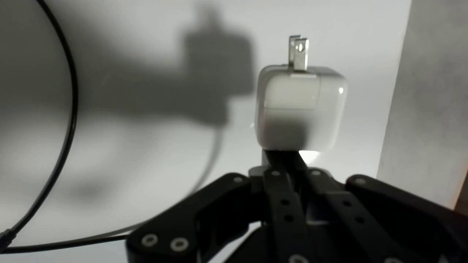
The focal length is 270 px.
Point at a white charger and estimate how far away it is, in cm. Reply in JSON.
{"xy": [301, 90], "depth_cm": 13.5}
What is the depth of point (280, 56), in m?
0.222
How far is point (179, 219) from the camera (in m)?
0.093
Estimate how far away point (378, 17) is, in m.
0.232
